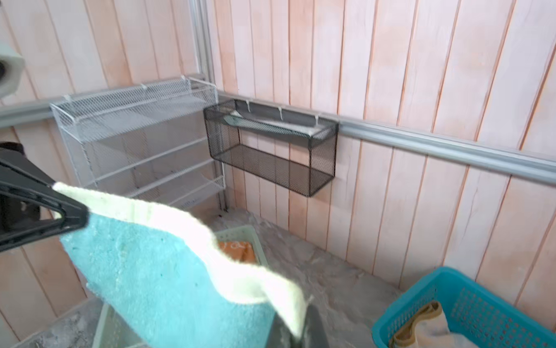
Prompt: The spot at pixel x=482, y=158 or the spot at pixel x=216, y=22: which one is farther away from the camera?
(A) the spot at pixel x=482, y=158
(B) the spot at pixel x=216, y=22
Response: (B)

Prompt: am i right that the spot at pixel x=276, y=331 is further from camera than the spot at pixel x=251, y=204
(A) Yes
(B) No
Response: (B)

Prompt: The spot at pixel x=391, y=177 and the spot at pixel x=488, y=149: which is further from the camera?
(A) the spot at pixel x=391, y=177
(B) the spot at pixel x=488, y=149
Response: (A)

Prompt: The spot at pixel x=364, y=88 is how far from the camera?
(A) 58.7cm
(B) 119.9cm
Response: (A)

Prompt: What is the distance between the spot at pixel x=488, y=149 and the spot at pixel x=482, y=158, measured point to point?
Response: 1.8cm

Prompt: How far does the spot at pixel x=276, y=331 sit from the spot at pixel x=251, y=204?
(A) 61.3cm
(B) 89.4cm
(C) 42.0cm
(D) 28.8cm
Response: (B)

